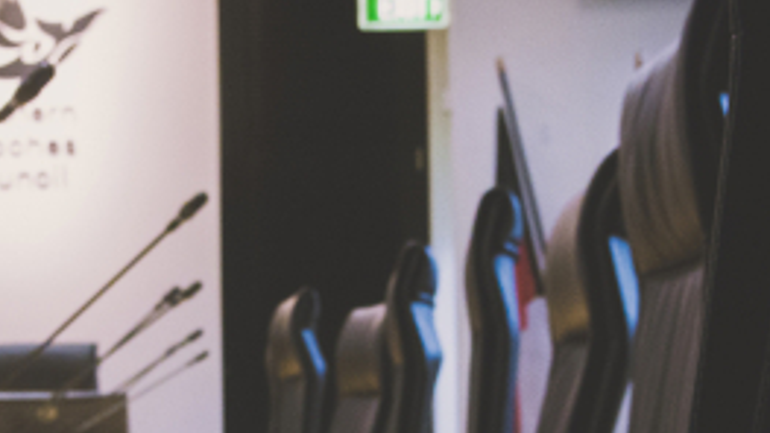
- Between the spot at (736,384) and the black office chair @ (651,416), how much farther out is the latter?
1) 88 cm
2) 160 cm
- 1)
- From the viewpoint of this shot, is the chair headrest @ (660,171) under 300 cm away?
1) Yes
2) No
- 1)
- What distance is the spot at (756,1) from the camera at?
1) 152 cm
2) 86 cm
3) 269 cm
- 2)
